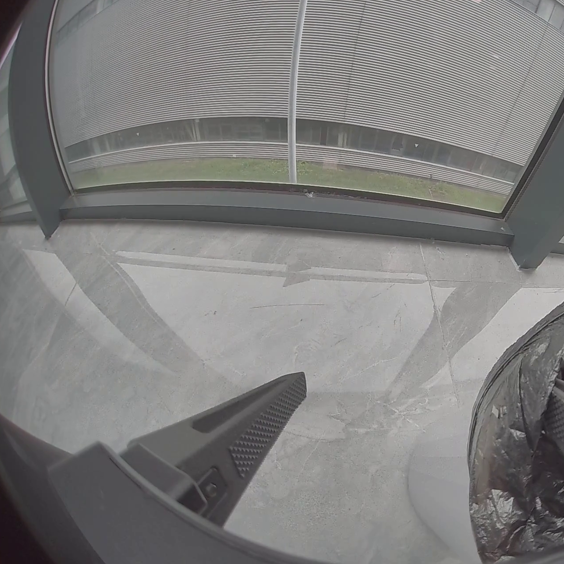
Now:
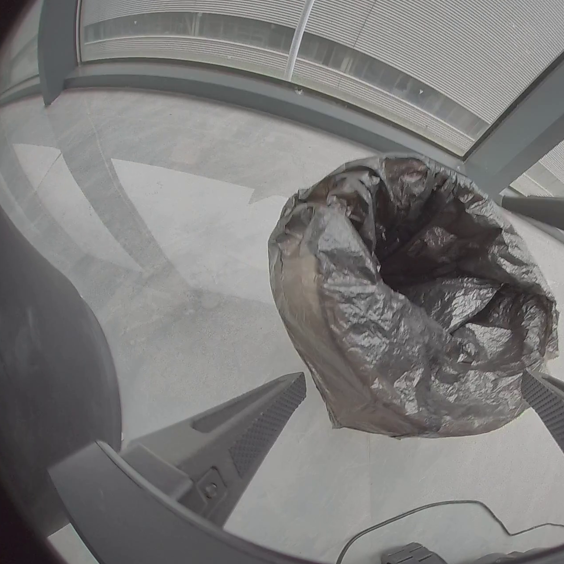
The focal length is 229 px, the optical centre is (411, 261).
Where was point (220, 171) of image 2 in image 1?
[245, 315]
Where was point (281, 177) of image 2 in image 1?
[318, 307]
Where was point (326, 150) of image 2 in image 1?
[359, 256]
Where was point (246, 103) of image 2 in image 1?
[255, 220]
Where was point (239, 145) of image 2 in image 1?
[259, 276]
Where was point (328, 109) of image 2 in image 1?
[347, 206]
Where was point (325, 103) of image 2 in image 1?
[342, 200]
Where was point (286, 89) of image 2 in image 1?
[295, 194]
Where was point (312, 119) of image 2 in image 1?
[332, 222]
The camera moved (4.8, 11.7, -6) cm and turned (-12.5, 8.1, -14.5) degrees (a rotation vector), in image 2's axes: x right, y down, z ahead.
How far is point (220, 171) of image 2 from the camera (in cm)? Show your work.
Match in image 1: (245, 315)
Lens distortion: too large to triangulate
Estimated depth ≈ 32.9 cm
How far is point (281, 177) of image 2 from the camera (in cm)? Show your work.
Match in image 1: (318, 307)
Lens distortion: too large to triangulate
Estimated depth ≈ 39.2 cm
